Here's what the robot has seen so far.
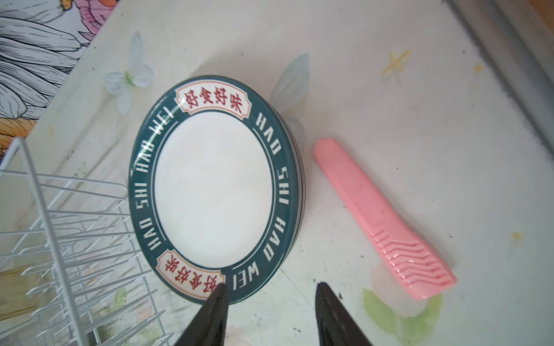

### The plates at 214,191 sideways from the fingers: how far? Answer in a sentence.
Centering the tool tip on the plates at 214,191 calls for a sideways translation of 5.9 cm to the left.

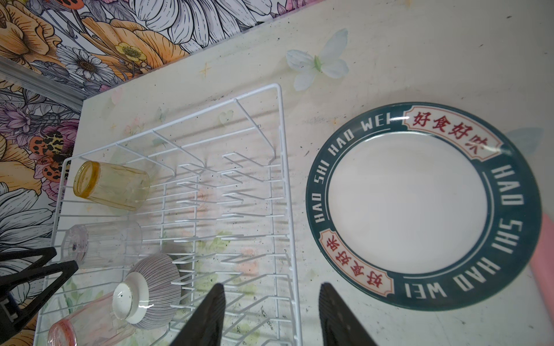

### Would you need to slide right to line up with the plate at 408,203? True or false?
true

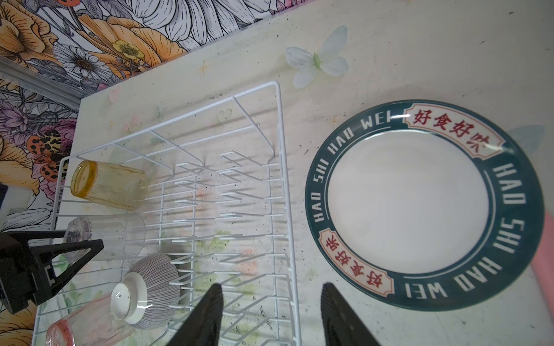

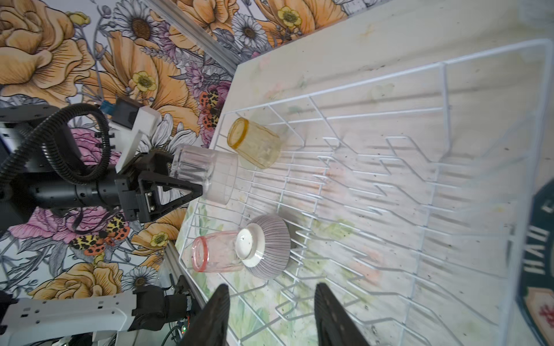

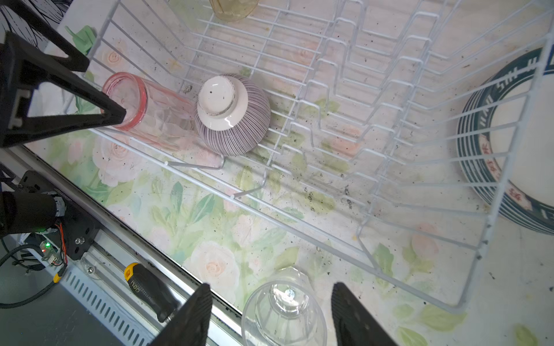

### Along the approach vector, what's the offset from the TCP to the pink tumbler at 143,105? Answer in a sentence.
The approach depth from the fingertips to the pink tumbler at 143,105 is about 17.3 cm.

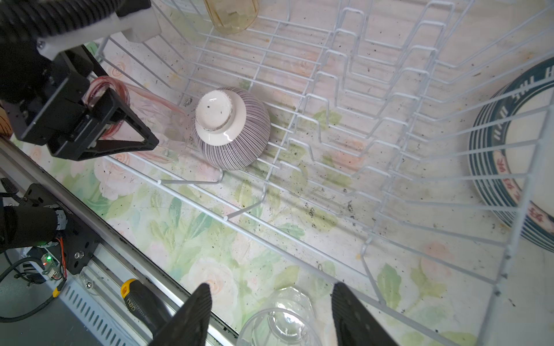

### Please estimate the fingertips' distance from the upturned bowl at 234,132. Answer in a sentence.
The straight-line distance between the gripper tips and the upturned bowl at 234,132 is 18.3 cm.

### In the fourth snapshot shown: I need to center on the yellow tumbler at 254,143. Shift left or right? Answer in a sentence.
In the photo, the yellow tumbler at 254,143 is found to the left of the gripper.

